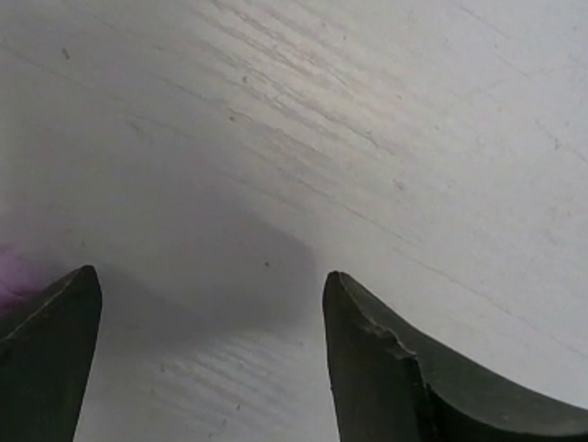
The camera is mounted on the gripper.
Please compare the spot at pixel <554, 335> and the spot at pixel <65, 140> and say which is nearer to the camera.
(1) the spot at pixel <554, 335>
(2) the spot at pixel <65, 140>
2
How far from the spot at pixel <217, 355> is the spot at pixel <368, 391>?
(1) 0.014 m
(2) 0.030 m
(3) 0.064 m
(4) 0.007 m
3
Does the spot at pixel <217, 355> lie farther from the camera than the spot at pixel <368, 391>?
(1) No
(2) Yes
2
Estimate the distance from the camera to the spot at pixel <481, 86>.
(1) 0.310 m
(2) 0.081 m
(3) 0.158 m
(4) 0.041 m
3
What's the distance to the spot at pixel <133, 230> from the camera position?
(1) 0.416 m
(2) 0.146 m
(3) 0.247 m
2
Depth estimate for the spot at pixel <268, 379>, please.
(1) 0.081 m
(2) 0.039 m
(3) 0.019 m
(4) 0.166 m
4
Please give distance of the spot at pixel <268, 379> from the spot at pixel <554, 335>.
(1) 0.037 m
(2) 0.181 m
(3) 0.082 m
3
